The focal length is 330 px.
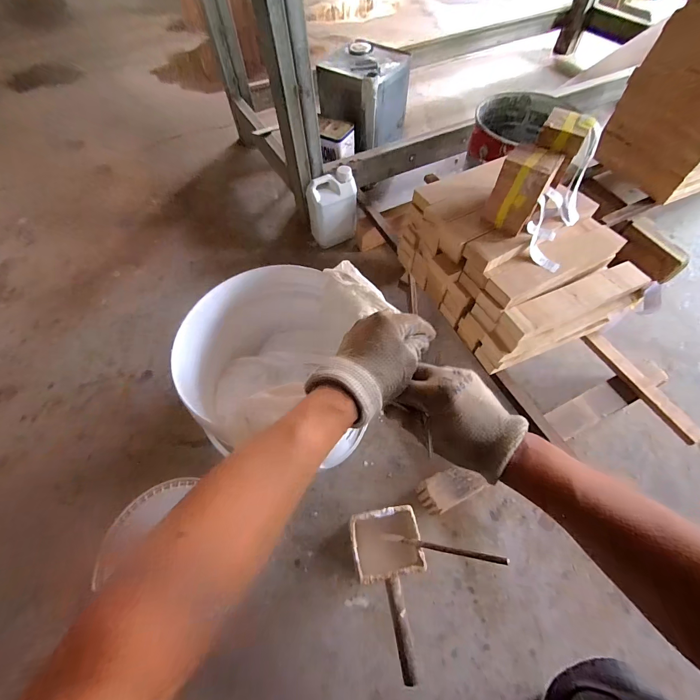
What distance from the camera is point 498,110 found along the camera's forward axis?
0.95 m

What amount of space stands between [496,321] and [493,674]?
64.0cm

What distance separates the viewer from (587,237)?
0.67 meters

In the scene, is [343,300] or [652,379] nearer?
[343,300]

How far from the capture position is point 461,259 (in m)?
0.67

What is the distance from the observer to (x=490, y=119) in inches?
38.11

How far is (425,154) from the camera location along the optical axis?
121.6 centimetres

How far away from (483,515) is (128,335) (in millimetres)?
1009

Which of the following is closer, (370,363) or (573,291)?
(370,363)

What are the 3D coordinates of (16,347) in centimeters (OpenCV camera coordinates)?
(-94.4, -0.8, 92.9)

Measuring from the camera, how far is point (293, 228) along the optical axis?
1225mm

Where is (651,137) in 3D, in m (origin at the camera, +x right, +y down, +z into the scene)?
(0.876, -0.618, 0.952)

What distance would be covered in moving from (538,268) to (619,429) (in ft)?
1.57

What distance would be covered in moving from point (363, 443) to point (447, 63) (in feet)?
6.53

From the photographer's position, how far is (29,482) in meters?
0.76

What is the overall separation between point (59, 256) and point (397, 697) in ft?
4.80

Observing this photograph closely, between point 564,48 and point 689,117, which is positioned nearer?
point 689,117

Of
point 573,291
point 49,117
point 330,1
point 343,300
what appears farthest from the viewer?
point 330,1

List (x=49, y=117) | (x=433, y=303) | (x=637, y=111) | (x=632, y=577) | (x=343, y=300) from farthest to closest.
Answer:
(x=49, y=117)
(x=637, y=111)
(x=433, y=303)
(x=343, y=300)
(x=632, y=577)

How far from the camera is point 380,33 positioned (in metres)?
1.90

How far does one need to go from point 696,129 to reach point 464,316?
82.6 centimetres

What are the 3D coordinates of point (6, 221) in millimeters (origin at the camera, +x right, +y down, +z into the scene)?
(-1208, -450, 1153)

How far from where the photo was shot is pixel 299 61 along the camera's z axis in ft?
2.41
